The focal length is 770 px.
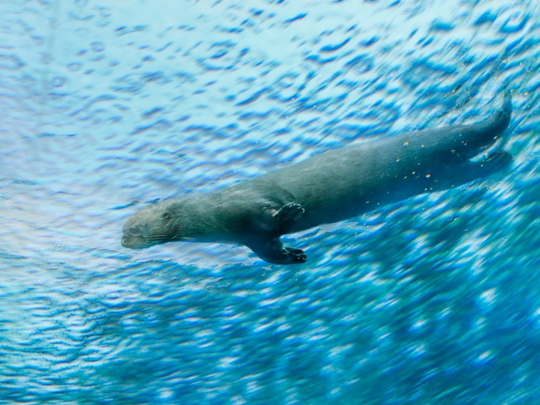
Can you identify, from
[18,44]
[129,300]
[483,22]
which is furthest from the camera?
[129,300]

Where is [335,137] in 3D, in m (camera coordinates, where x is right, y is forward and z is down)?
(0.50, 7.35, -0.58)

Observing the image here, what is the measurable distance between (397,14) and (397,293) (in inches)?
240

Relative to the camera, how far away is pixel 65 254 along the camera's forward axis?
895 centimetres

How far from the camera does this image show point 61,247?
8769mm

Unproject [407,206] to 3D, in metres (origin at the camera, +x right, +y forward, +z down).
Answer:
(1.38, 9.30, 0.04)

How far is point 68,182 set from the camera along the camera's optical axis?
24.3ft

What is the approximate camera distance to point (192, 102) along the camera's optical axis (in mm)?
6618

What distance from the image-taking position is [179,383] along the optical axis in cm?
1420

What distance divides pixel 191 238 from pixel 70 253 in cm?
428

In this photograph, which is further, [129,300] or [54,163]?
[129,300]

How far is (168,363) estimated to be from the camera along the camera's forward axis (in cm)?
1320

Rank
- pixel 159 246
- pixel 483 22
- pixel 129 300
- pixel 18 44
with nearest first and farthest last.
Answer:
pixel 18 44, pixel 483 22, pixel 159 246, pixel 129 300

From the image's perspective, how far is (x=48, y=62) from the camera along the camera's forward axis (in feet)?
19.4

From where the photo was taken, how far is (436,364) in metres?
15.2

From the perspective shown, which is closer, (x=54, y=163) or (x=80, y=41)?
(x=80, y=41)

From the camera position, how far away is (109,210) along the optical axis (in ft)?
26.1

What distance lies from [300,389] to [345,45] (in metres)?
9.98

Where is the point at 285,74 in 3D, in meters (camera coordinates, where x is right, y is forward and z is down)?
(0.06, 6.57, -1.05)

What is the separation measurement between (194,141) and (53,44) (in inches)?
68.7

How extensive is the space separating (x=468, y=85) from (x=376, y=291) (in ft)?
16.1

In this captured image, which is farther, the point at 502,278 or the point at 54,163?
the point at 502,278

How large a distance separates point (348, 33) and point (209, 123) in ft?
4.42
